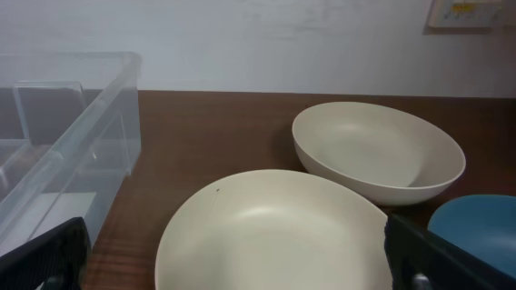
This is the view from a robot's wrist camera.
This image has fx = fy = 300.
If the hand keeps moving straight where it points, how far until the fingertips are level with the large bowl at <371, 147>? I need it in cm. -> 31.8
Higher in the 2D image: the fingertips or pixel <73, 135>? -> pixel <73, 135>
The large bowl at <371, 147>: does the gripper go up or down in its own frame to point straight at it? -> down
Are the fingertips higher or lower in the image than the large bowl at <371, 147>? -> lower
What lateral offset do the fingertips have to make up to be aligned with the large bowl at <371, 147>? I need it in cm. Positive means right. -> 21.0
